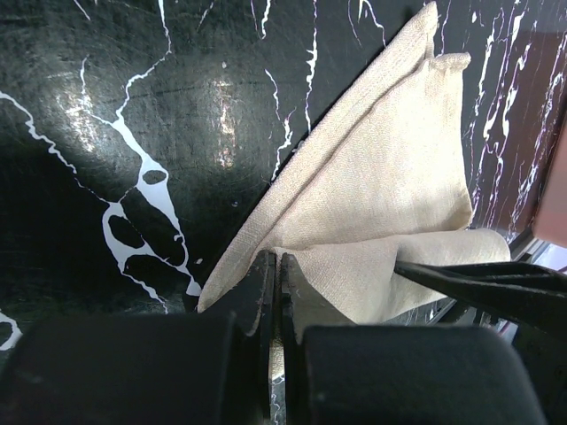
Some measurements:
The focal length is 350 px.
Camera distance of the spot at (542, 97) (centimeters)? 36.9 cm.
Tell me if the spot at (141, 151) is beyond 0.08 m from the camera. yes
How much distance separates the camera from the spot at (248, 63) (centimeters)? Looks like 12.1 cm.
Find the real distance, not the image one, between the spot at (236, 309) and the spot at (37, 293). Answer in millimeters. About 60 mm, straight-line.
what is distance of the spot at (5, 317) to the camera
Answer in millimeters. 94 mm or so.
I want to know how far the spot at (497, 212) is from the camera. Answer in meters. Roughly 0.382 m.
